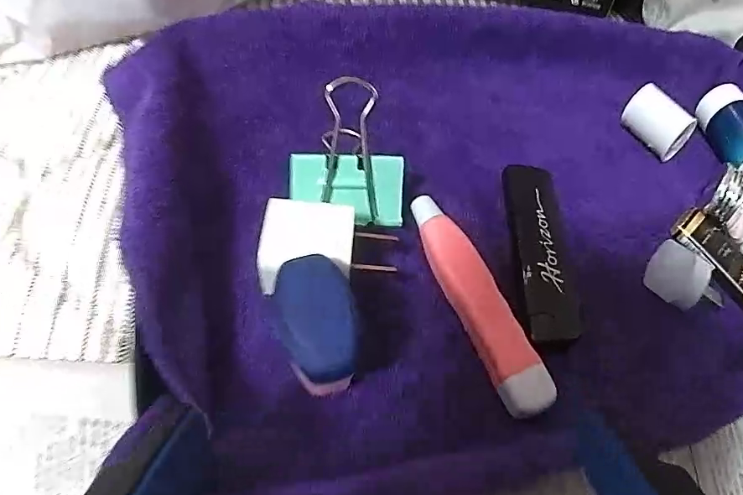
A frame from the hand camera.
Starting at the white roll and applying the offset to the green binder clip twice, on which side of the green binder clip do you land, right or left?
left
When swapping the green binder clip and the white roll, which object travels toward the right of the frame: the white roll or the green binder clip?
the green binder clip
